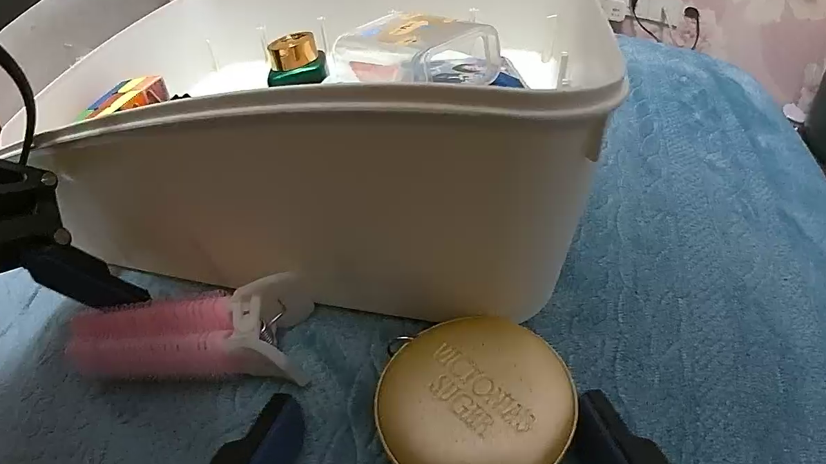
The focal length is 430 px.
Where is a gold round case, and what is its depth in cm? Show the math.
Position in the image: (476, 409)
Opposite edges: (373, 410), (576, 410)
Apparent span = 576 - 373 = 203 px
True span ≈ 5.1 cm
Depth = focal length × true span / apparent span = 430 × 5.1 / 203 = 10.8 cm
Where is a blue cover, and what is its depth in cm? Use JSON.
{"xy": [744, 313], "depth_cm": 12.9}
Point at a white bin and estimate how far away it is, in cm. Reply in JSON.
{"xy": [322, 217], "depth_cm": 10.3}
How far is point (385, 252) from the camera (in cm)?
10.9
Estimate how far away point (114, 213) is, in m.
0.121
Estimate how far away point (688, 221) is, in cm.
16.0
